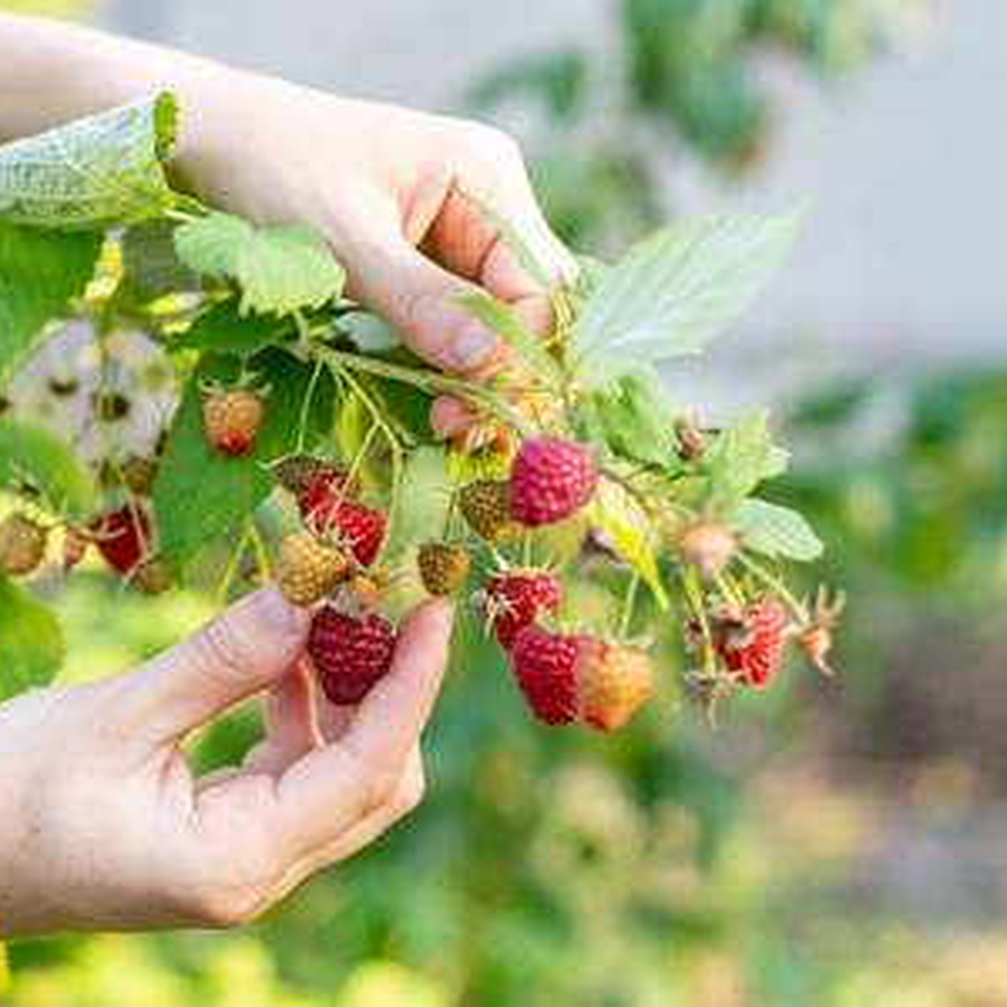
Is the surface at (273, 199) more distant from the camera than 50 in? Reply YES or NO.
NO
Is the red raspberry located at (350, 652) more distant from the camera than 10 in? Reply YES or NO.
YES
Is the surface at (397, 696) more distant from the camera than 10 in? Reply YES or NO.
YES
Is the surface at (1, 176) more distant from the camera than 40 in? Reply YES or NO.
NO
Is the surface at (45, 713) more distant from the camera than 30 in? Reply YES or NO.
NO
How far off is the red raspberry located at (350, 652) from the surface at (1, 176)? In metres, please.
0.139 m
